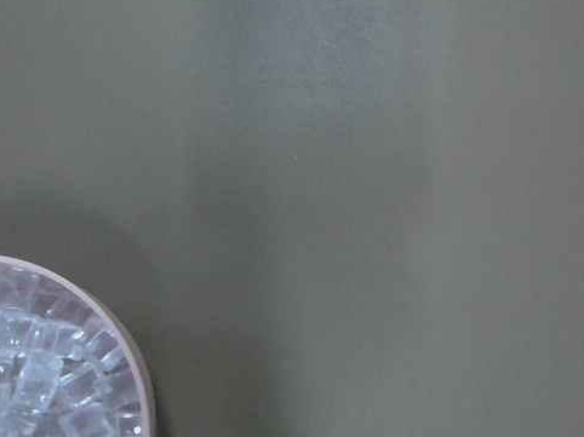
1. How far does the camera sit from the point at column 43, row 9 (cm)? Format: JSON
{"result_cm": 44.3}
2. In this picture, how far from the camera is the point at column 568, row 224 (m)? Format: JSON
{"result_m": 0.396}
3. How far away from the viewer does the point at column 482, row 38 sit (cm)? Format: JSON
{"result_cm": 41.9}
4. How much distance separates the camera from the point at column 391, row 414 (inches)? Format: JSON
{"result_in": 15.2}
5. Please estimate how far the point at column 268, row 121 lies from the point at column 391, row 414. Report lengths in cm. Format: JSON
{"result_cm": 23.0}
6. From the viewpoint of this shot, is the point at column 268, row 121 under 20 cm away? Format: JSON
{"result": false}
